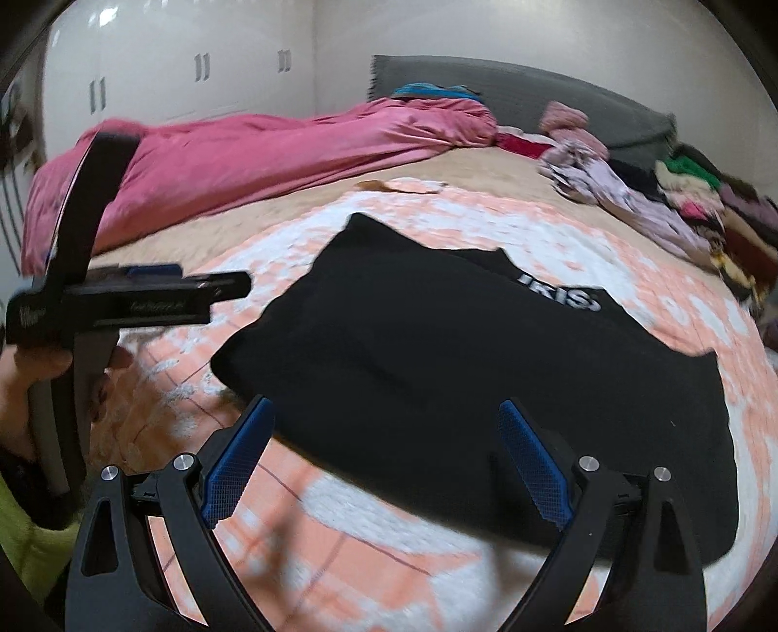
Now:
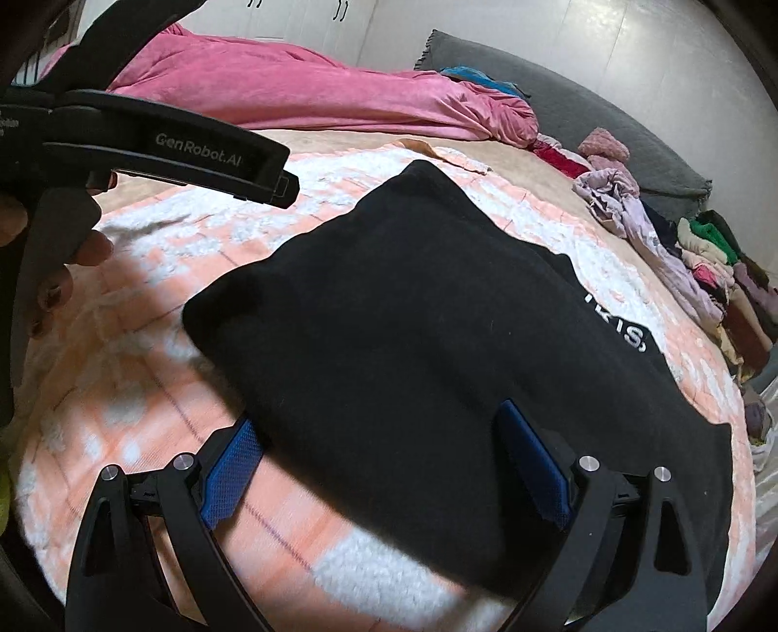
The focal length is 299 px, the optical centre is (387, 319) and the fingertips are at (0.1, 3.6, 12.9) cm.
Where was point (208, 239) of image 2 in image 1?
[218, 315]
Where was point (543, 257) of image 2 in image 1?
[471, 259]
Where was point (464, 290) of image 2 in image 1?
[403, 310]
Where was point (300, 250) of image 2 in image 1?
[277, 309]
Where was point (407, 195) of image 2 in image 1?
[348, 245]
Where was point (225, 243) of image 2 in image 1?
[229, 314]
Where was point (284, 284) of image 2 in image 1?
[272, 336]
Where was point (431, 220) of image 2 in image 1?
[367, 263]
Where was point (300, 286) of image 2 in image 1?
[284, 336]
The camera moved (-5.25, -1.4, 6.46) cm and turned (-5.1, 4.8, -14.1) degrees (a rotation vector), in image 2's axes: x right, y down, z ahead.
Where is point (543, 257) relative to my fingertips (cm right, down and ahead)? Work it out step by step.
In image 1: (471, 259)
Lens distortion: too large to triangulate
Depth by eye ≈ 22.1 cm
Right of the camera ≈ 13.0 cm
Down from the camera ≈ -5.2 cm
From the fingertips = (right, down, depth) - fingertips = (13.0, -5.2, 22.1) - (0.1, 3.6, 12.9) = (12.9, -8.8, 9.2) cm
Would the fingertips close on that exact spot? no
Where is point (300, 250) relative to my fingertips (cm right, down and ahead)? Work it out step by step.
In image 1: (277, 309)
Lens distortion: too large to triangulate
Depth by eye ≈ 14.2 cm
Right of the camera ≈ -4.3 cm
Down from the camera ≈ -3.5 cm
From the fingertips = (right, down, depth) - fingertips = (-4.3, -3.5, 14.2) - (0.1, 3.6, 12.9) = (-4.4, -7.1, 1.3) cm
Would the fingertips close on that exact spot? no
